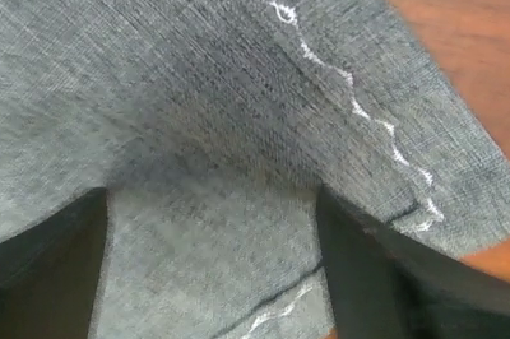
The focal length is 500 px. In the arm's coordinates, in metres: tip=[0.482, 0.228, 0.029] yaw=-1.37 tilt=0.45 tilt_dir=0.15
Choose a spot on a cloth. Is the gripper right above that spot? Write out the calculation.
Cloth: pixel (52, 14)
Where the gripper would land: (210, 179)
Offset right in the picture: about -0.042 m
Offset up in the picture: about 0.053 m
Picture right, in the arm's axes = (cos(yaw), sin(yaw)) = (cos(-1.37), sin(-1.37)) = (0.199, -0.980)
Picture up, in the arm's axes = (-sin(yaw), cos(yaw)) = (0.980, 0.199)
Move = offset right * picture right + offset up * picture up = -0.042 * (0.199, -0.980) + 0.053 * (0.980, 0.199) = (0.044, 0.052) m
Target = tip + move = (0.482, 0.228) + (0.044, 0.052) = (0.526, 0.280) m
Distance to move = sqrt(0.044^2 + 0.052^2) = 0.068 m
Lined up (within 0.02 m)? 0.068 >= 0.02, so no
